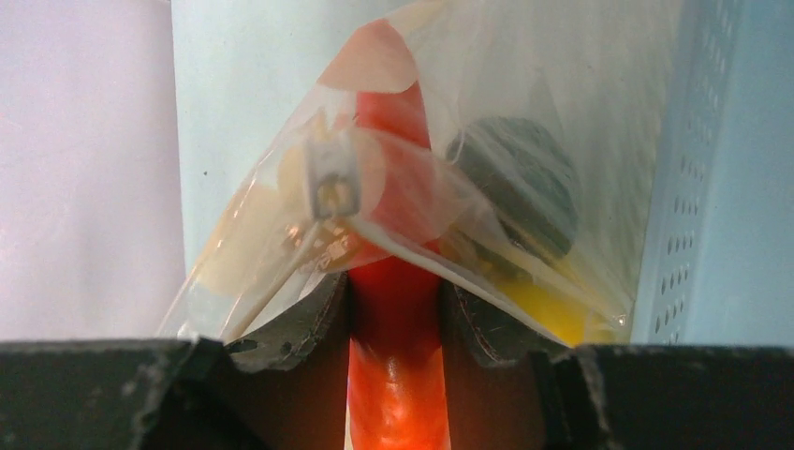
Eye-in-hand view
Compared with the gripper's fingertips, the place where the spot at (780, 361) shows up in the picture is lower.
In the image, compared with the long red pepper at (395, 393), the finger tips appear higher.
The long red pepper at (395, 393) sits 4 centimeters from the gripper's fingertips.
